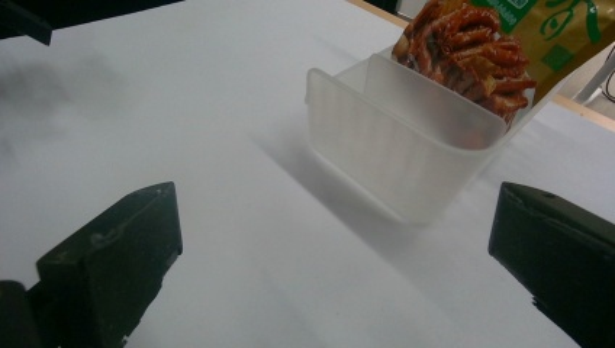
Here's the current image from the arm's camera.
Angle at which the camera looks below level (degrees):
50°
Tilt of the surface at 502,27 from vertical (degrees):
14°
